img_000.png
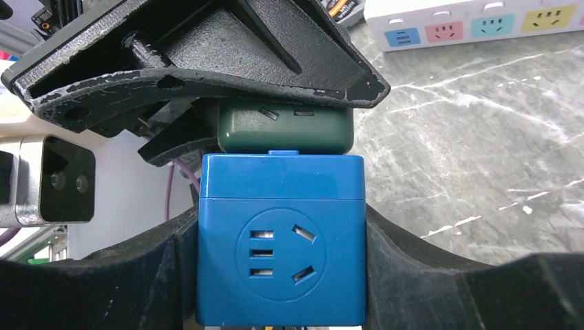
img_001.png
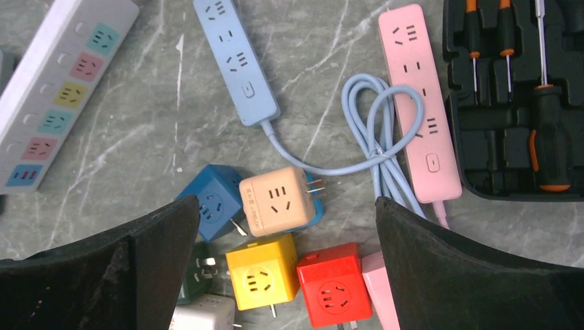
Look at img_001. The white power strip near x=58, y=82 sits 360 mm from the camera.
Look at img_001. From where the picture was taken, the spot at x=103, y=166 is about 405 mm away.
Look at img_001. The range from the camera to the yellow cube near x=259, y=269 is 293 mm.
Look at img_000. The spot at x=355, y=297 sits 101 mm from the camera.
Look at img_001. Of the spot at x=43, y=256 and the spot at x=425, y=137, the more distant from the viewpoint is the spot at x=425, y=137.
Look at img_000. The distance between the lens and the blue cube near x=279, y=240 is 102 mm.
